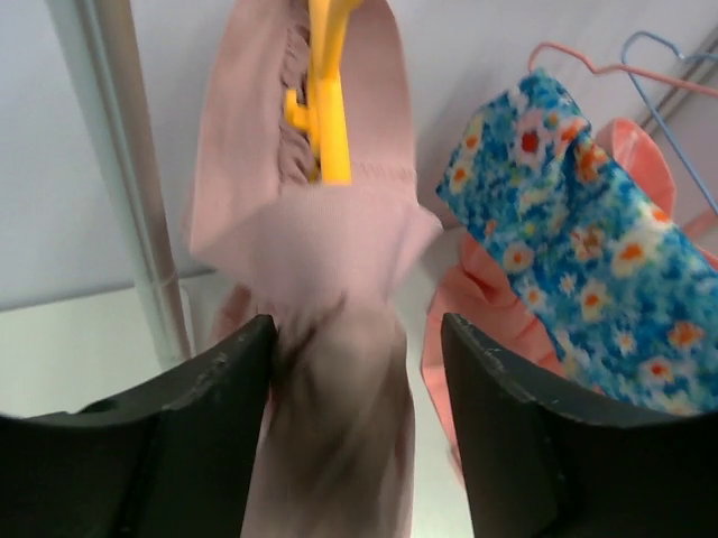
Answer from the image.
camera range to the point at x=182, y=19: 33.5 centimeters
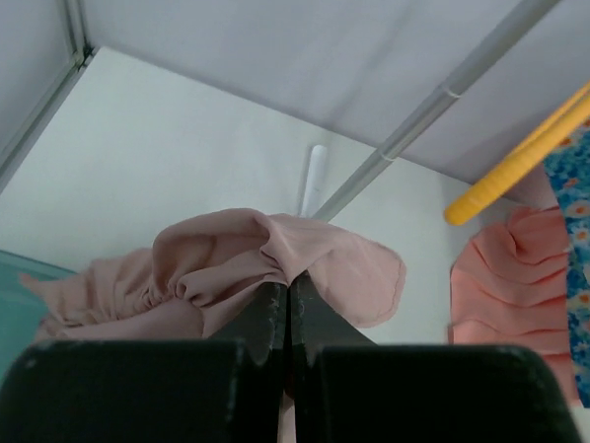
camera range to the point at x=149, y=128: 60.8 centimeters
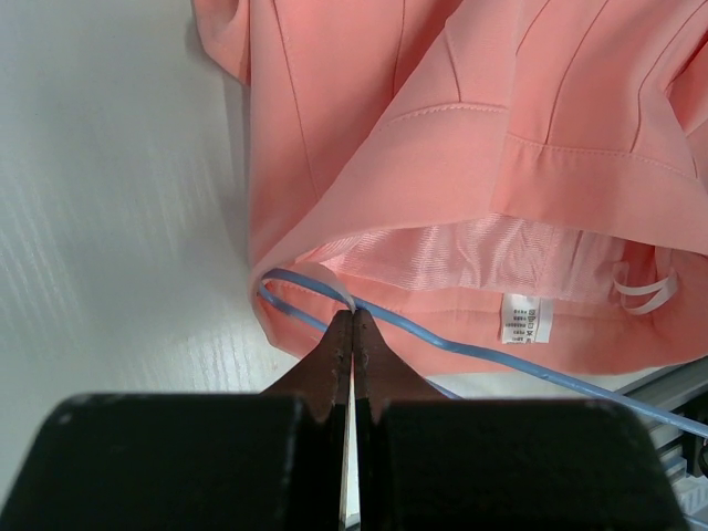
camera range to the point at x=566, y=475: 3.0 centimeters
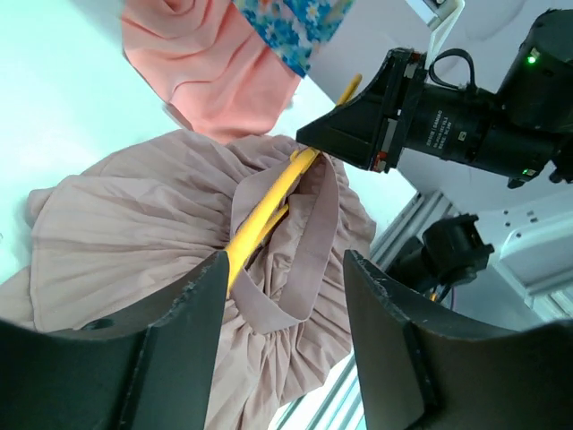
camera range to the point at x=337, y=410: 40.0 centimeters
